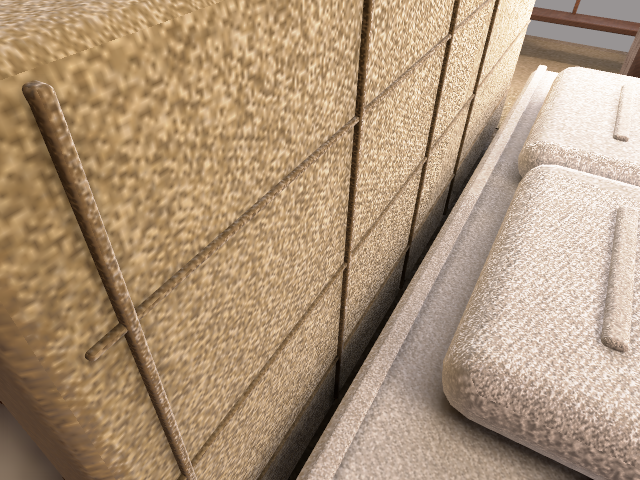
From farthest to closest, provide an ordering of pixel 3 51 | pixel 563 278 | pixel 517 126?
pixel 517 126 > pixel 563 278 > pixel 3 51

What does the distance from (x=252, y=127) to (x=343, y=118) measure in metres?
0.208

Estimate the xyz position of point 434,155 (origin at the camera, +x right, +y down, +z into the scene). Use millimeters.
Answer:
(297, -219, 1205)

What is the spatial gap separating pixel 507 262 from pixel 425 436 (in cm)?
35.8

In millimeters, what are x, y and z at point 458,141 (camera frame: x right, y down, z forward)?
(433, -308, 1453)

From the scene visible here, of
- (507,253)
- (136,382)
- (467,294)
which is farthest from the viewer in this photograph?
(467,294)

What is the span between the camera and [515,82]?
2732 millimetres

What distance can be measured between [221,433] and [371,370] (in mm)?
321

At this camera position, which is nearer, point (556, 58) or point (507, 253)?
point (507, 253)

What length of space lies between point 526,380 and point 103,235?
63.0 cm

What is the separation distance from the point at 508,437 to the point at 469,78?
92.9 centimetres

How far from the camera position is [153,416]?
1.490ft

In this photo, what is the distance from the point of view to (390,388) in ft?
2.719

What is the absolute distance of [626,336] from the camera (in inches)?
28.93

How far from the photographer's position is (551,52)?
3134 mm

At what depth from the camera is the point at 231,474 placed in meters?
0.696

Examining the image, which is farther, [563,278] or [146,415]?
[563,278]

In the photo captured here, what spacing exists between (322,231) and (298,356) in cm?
23.5

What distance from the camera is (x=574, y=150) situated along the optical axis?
1227 millimetres

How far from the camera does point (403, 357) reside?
2.883 feet

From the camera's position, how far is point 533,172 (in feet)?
3.789

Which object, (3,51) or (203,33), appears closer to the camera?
(3,51)

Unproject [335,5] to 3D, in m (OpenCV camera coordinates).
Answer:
(0.016, -0.249, 0.494)
